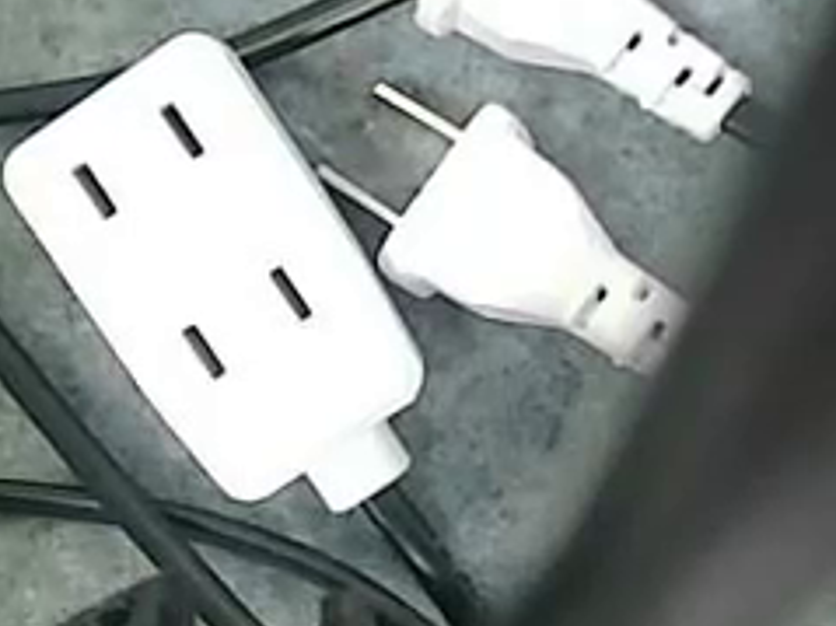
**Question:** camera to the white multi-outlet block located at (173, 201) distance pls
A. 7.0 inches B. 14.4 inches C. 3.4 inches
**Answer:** A. 7.0 inches

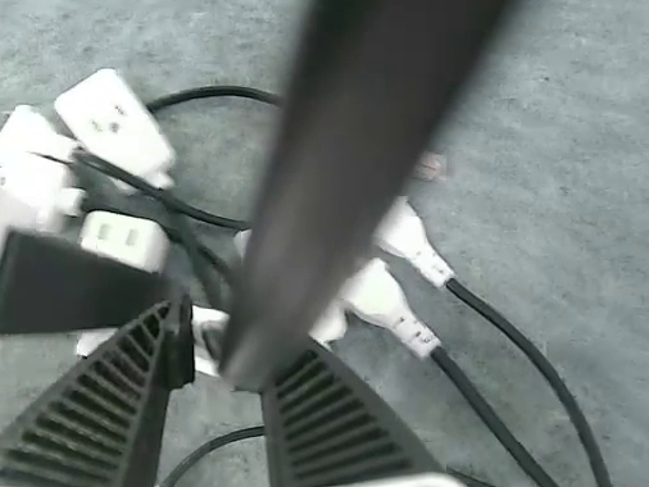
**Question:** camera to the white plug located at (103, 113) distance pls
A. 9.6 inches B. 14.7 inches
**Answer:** A. 9.6 inches

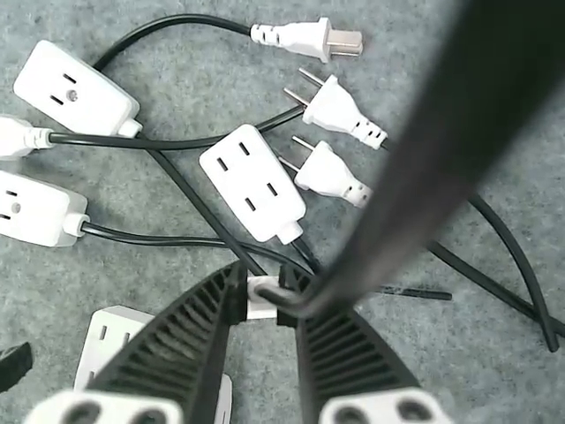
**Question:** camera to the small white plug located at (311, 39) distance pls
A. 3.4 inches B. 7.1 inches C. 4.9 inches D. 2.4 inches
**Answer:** B. 7.1 inches

